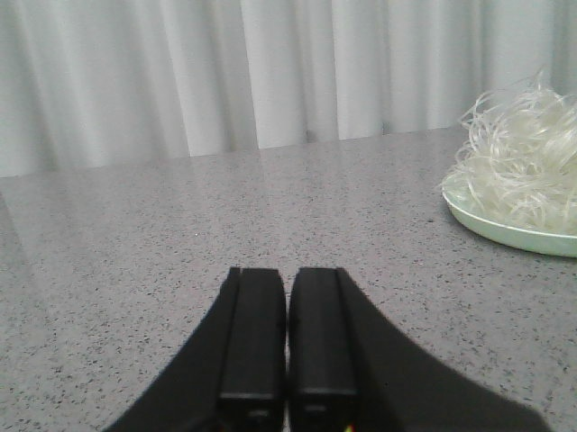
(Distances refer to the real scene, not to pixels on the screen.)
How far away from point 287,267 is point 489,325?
14.3 cm

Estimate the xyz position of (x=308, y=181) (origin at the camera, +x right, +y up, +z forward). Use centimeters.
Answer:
(2.3, 1.7, 52.5)

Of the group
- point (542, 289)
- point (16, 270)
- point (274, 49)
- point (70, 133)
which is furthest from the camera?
point (70, 133)

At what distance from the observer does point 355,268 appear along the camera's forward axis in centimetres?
31.9

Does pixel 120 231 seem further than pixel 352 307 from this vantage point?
Yes

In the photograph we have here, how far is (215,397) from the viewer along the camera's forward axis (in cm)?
6.7

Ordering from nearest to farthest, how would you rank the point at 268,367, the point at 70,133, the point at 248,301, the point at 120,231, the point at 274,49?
the point at 268,367
the point at 248,301
the point at 120,231
the point at 274,49
the point at 70,133

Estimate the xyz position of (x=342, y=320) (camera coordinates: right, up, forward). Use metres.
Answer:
(0.011, -0.027, 0.094)

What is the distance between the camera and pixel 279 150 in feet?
2.253

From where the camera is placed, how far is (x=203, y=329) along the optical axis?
86mm

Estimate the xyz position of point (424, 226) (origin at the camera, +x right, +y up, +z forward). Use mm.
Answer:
(113, -25, 371)

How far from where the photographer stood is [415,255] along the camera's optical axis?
1.074 feet

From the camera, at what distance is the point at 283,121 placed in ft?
2.315

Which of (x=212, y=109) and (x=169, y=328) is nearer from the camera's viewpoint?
(x=169, y=328)

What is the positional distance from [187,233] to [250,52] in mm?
350

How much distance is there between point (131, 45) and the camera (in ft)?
2.299

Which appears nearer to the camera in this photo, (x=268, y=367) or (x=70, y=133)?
(x=268, y=367)

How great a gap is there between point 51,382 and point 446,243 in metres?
0.275

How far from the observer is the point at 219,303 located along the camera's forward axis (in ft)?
0.316

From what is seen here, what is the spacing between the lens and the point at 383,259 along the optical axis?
0.326 m

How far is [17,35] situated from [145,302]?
1.883ft

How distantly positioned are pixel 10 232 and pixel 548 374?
20.21 inches

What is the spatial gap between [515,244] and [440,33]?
0.439 meters
